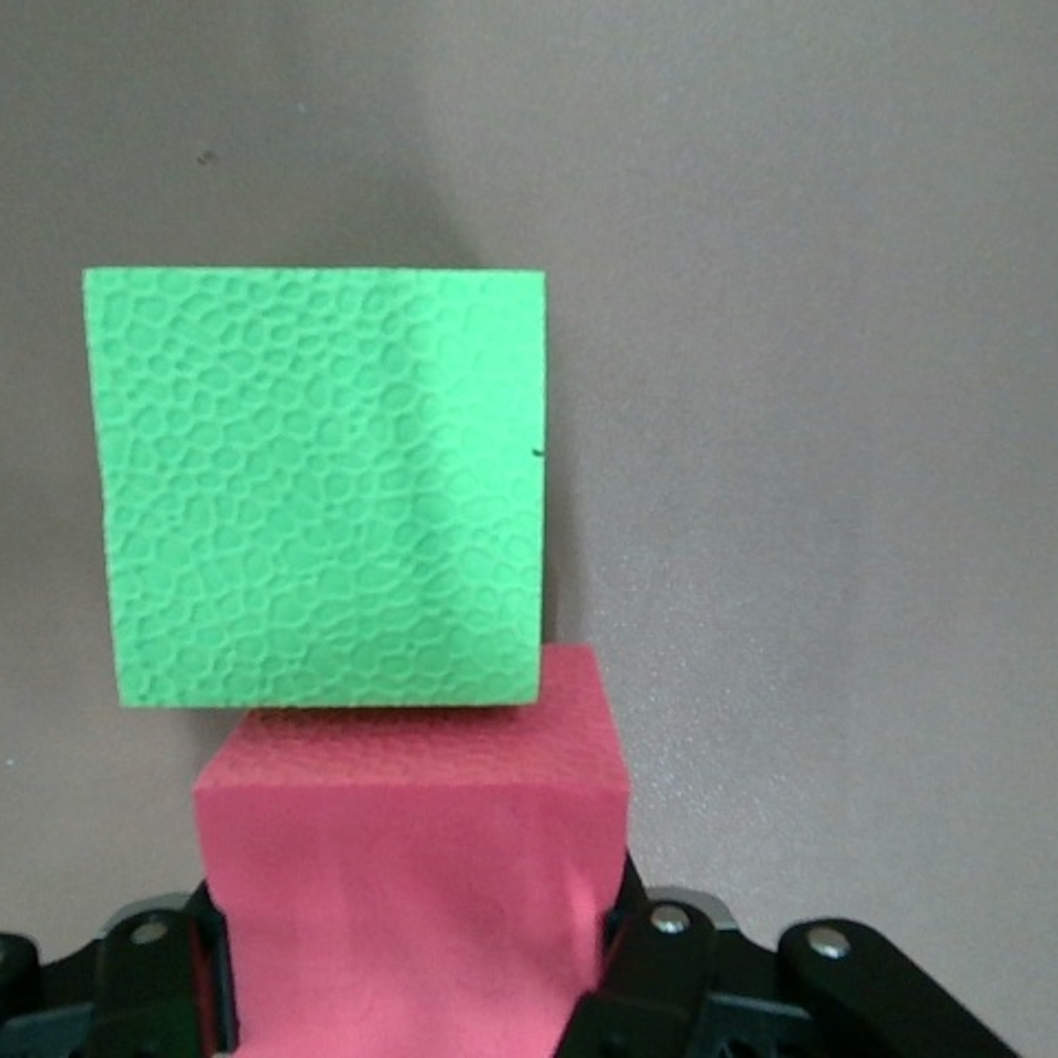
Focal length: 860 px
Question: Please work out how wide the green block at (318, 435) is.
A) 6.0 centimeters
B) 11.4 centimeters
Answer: A

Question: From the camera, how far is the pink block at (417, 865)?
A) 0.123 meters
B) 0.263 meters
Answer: A

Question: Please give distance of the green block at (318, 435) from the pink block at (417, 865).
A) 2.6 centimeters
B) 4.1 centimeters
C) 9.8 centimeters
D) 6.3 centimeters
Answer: D

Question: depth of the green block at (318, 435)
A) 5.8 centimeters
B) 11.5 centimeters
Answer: B

